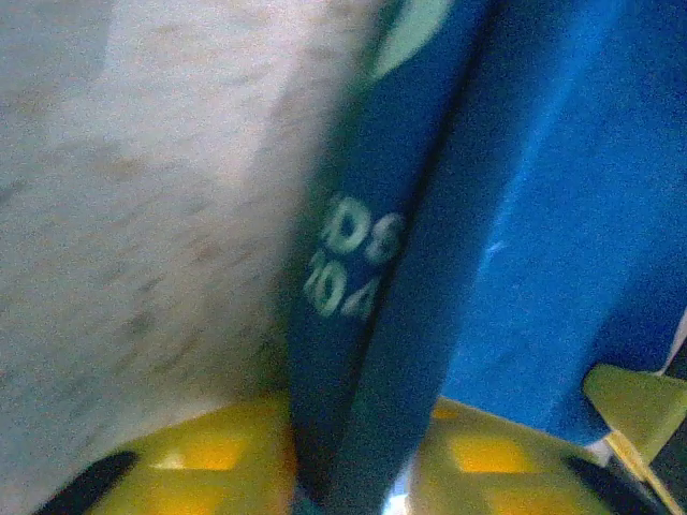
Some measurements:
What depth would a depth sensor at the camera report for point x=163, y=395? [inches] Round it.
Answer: 3
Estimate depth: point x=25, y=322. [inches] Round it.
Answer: 2
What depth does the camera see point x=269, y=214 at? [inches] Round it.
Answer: 3
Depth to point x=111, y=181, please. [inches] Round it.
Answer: 2
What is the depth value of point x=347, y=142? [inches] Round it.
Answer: 3
